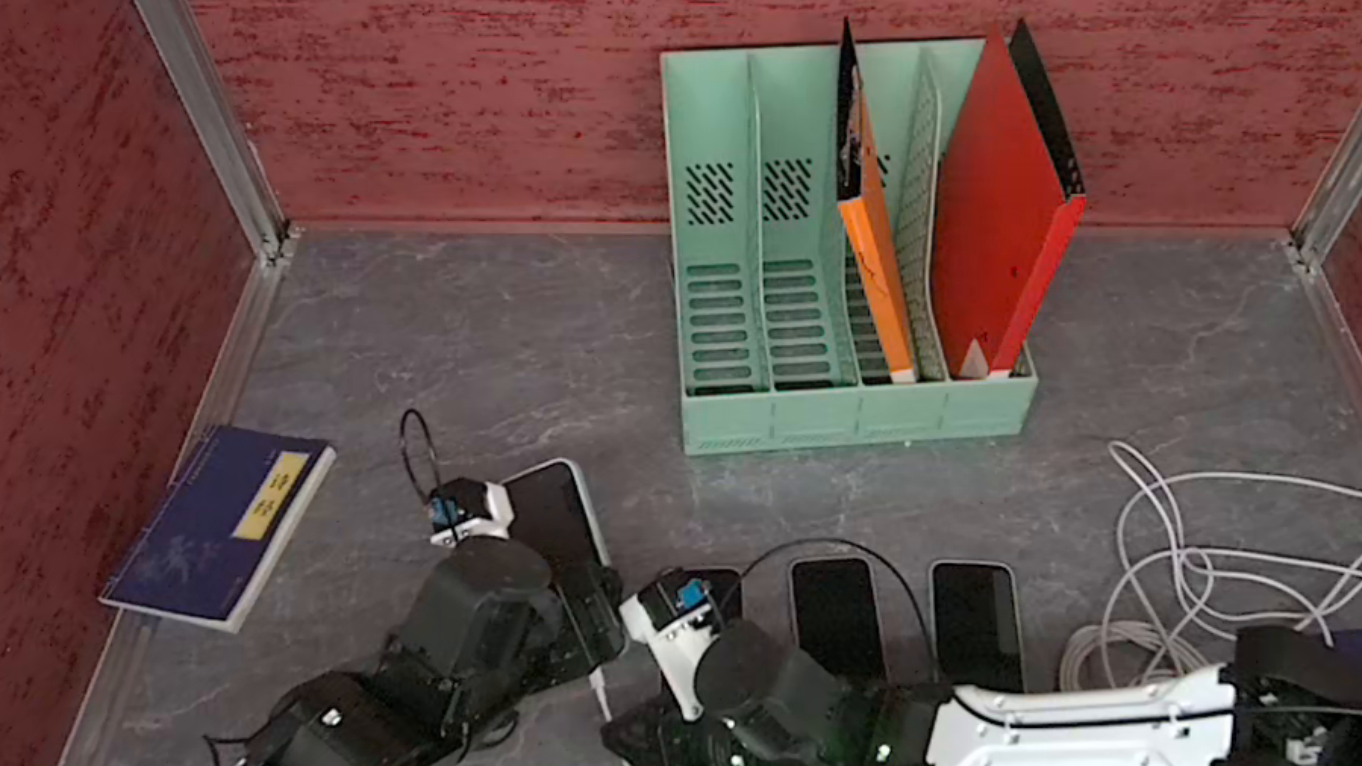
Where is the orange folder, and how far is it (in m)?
(859, 196), 0.829 m
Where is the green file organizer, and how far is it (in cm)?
(780, 348), 112.8 cm
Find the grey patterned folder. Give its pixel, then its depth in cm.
(924, 114), 104.9 cm
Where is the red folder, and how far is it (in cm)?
(1000, 265), 92.5 cm
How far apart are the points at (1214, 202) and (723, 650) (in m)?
0.870
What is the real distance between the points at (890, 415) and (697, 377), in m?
0.202
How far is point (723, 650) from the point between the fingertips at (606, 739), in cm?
19.5
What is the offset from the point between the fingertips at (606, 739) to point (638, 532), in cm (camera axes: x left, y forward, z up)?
-0.4, 20.0, 11.4
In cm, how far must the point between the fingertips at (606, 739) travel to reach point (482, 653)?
23.6
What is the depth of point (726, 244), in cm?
118.0
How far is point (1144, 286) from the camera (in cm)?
118.9
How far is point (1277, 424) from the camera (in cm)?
107.6
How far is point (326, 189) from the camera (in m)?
1.230
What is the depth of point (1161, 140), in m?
1.178
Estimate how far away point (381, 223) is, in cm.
125.9
